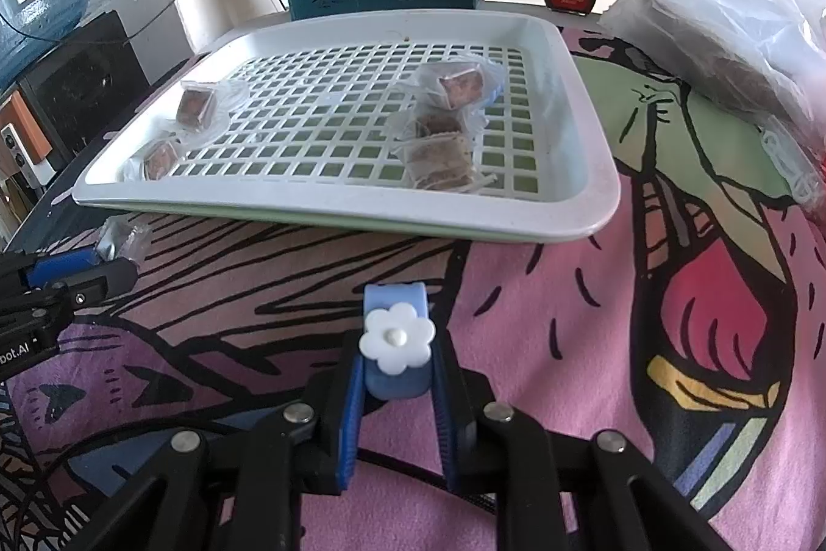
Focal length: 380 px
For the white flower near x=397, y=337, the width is 23 mm.
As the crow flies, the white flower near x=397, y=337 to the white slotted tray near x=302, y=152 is 130 mm.
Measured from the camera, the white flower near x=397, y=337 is 105 mm away.
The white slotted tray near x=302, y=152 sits 196 mm from the camera.
